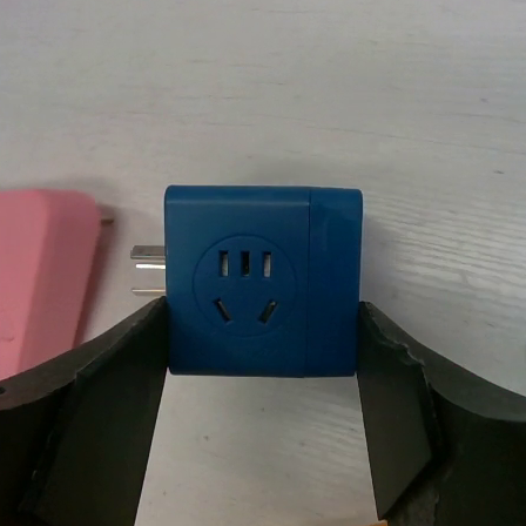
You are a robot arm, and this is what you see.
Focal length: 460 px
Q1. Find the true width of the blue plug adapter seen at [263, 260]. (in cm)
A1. 5.7 cm.

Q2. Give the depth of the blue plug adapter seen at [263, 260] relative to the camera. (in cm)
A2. 13.4 cm.

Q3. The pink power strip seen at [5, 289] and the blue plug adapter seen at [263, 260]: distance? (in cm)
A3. 15.3 cm.

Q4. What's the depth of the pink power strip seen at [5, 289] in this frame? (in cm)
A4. 21.9 cm.

